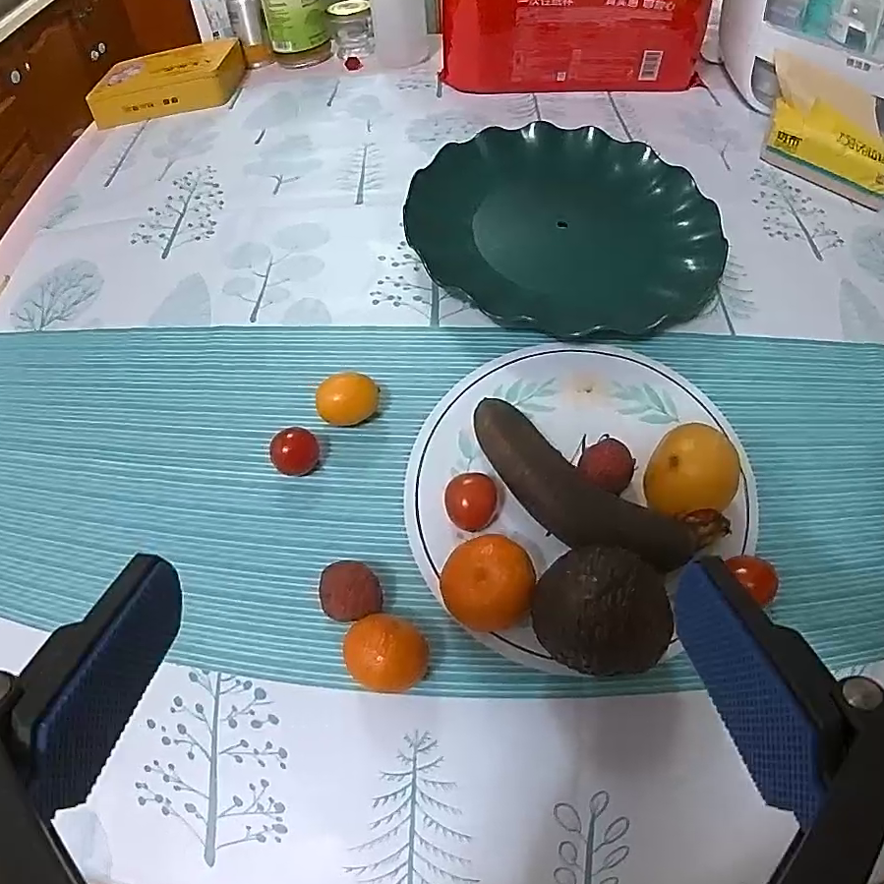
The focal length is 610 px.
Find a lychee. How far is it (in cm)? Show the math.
Pixel: (350, 591)
Edges: (318, 599), (380, 581)
Apparent size = sqrt((380 - 318)^2 + (599 - 581)^2) = 65 px
Physical size ≈ 3.1 cm
Depth = focal length * physical size / apparent size = 610 * 3.1 / 65 = 29.1 cm
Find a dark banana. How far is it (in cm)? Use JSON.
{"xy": [570, 492], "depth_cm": 29.2}
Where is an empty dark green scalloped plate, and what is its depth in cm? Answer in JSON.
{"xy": [567, 231], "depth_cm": 43.5}
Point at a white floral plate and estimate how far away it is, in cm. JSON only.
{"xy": [621, 382], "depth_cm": 36.4}
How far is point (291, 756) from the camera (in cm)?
25.2
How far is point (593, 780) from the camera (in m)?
0.24
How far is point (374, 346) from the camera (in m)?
0.39
